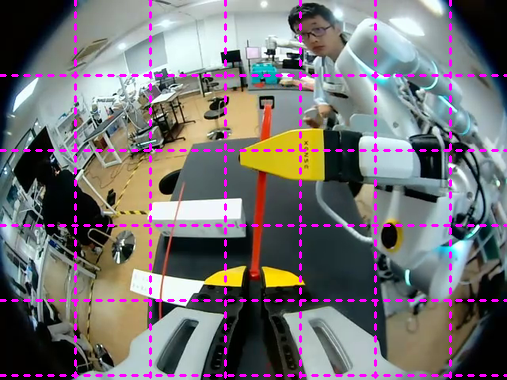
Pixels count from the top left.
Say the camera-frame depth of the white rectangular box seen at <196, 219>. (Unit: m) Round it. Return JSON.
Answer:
{"answer_m": 0.40}
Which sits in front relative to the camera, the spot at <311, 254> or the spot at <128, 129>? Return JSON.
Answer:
{"answer": "spot at <311, 254>"}
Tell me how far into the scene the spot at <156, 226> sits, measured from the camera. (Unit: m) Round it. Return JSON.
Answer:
{"answer_m": 0.43}
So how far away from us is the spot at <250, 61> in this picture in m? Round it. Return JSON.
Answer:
{"answer_m": 3.36}
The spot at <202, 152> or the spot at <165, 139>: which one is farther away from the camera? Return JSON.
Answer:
{"answer": "spot at <165, 139>"}
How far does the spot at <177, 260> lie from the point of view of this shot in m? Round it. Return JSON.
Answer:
{"answer_m": 0.44}
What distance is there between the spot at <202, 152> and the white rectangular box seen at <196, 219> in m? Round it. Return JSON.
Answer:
{"answer_m": 0.46}
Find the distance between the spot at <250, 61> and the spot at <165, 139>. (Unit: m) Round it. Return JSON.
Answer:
{"answer_m": 3.07}
